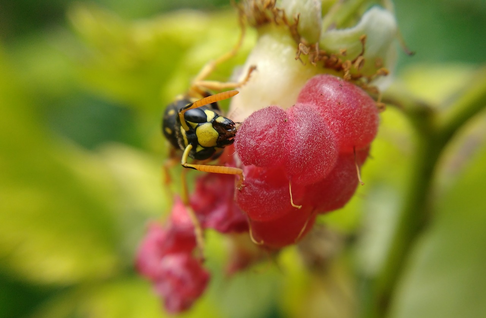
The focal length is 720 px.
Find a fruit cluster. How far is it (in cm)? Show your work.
Pixel: (273, 184)
Edges: (152, 281), (368, 96)
Span in the image = √((368 − 152)² + (281 − 96)²) = 284 px
True span ≈ 1.6 cm
Distance = focal length × true span / span in the image = 720 × 1.6 / 284 = 4.1 cm
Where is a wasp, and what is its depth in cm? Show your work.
Pixel: (202, 128)
Edges: (202, 258), (241, 23)
Span in the image = √((241 − 202)² + (258 − 23)²) = 238 px
True span ≈ 1.5 cm
Distance = focal length × true span / span in the image = 720 × 1.5 / 238 = 4.5 cm
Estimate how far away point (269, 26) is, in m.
0.045
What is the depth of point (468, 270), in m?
0.058
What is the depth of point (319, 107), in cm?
4.0
